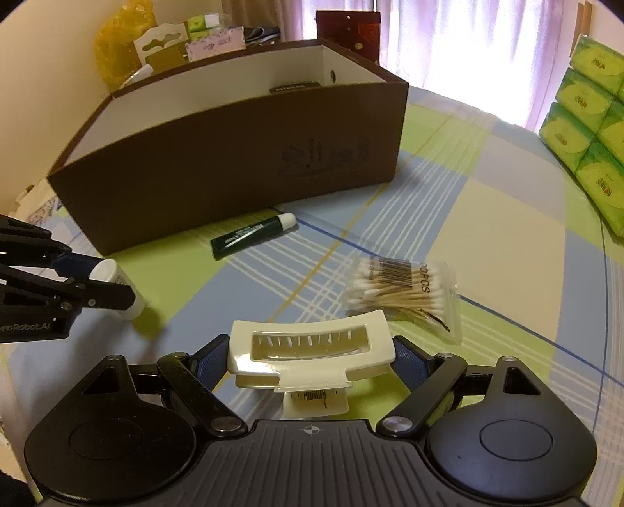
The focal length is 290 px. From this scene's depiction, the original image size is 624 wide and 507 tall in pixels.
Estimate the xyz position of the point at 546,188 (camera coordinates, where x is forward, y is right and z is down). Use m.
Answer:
(0.289, 0.320, -0.111)

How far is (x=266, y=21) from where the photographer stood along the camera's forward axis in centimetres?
120.6

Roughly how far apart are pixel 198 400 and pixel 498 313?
224 millimetres

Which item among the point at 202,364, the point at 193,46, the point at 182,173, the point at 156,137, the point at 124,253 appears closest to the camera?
the point at 202,364

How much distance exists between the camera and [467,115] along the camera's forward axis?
40.7cm

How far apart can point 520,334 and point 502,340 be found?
20 mm

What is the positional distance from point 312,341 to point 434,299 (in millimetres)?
107

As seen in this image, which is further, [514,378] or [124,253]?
[124,253]

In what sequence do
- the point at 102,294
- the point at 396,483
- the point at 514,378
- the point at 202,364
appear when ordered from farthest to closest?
the point at 102,294 → the point at 202,364 → the point at 514,378 → the point at 396,483

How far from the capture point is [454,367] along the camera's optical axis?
0.273 ft

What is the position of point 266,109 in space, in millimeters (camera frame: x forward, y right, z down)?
(195, -34, -121)

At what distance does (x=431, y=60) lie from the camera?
0.989 meters

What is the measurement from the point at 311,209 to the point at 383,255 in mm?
84

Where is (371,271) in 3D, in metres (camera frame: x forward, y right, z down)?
(0.198, 0.042, 0.001)

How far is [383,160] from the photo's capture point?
267 mm

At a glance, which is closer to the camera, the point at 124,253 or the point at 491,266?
the point at 491,266

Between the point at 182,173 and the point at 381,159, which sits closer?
the point at 182,173

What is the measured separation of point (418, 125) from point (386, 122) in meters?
0.186

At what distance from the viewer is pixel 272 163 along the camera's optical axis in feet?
0.783

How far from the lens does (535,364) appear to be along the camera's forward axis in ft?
0.554

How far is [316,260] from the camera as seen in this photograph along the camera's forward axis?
241 mm

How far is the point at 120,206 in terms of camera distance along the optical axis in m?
0.218
